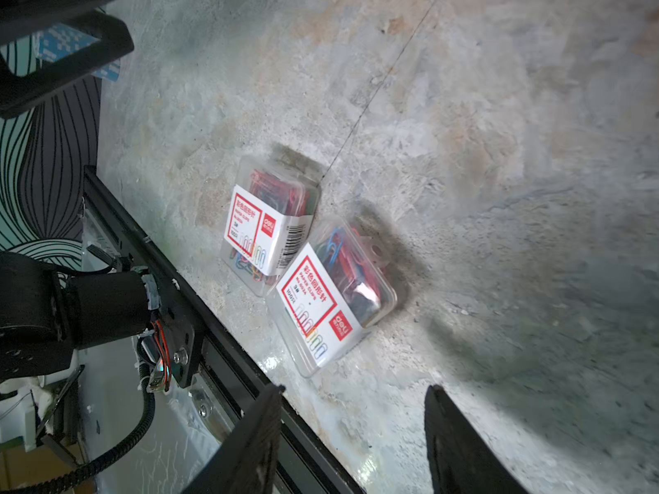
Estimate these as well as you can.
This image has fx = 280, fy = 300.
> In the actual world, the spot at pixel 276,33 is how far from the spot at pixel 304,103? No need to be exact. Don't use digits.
Five centimetres
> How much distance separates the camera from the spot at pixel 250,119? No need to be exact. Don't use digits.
Twenty centimetres
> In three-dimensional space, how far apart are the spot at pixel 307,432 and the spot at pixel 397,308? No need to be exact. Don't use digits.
Eleven centimetres
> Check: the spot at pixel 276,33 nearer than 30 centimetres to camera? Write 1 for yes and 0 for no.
1
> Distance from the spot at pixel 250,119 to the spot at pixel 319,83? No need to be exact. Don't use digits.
Six centimetres
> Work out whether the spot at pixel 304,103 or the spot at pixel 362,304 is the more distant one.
The spot at pixel 304,103
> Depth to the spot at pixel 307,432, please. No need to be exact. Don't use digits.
Eighteen centimetres
